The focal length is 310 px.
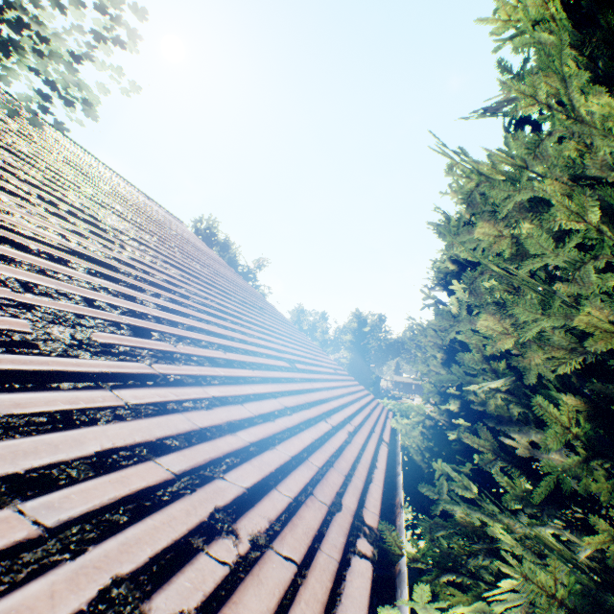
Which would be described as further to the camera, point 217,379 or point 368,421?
point 368,421

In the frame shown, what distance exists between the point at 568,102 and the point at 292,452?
2.54 metres

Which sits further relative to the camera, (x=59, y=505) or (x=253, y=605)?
(x=253, y=605)

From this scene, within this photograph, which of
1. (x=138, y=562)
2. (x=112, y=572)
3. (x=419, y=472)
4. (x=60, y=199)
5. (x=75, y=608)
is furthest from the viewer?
(x=419, y=472)

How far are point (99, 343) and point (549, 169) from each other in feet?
8.22

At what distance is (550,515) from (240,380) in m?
2.40

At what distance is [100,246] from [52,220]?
1.18 feet

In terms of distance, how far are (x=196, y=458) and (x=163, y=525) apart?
0.38 metres

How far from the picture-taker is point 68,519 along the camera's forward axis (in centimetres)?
85

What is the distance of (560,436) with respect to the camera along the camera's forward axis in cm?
146

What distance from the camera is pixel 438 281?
8367 mm

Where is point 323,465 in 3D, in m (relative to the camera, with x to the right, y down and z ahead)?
(0.14, 1.28, 2.48)

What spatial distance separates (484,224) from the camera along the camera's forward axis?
232 cm

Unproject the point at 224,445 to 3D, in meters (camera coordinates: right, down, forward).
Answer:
(-0.45, 0.76, 1.68)

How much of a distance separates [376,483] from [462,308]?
2086 mm

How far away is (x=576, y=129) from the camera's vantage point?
1.52m

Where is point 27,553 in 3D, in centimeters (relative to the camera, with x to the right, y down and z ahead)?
(-67, 59, 73)

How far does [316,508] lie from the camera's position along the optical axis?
6.15 ft

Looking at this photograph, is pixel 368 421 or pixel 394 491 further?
pixel 368 421

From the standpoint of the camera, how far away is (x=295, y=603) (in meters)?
1.20

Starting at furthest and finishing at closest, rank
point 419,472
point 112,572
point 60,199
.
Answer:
1. point 419,472
2. point 60,199
3. point 112,572

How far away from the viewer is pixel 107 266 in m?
2.36

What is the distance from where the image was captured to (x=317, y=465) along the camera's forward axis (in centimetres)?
238
